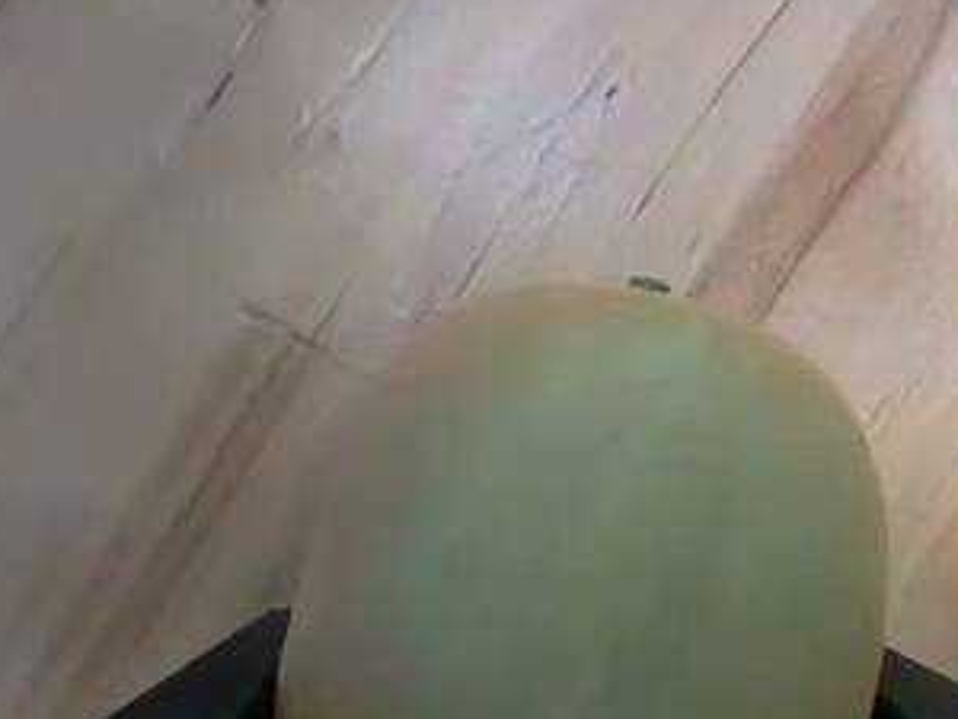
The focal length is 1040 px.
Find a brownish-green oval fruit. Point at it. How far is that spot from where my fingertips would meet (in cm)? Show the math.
Where the fingertips would meet: pixel (543, 678), depth ≈ 11.0 cm
Brownish-green oval fruit: pixel (579, 675), depth ≈ 7.5 cm
Forward = object depth − fingertip depth = 7.5 − 11.0 = -3.5 cm
Right of the fingertips ≈ 0.0 cm
Down from the fingertips ≈ -0.6 cm
Total distance = √(forward² + right² + down²) = √((-3.5)² + 0.0² + (-0.6)²) = 3.6 cm
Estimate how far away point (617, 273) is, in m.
0.12
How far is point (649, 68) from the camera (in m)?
0.12
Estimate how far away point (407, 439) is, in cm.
8.2
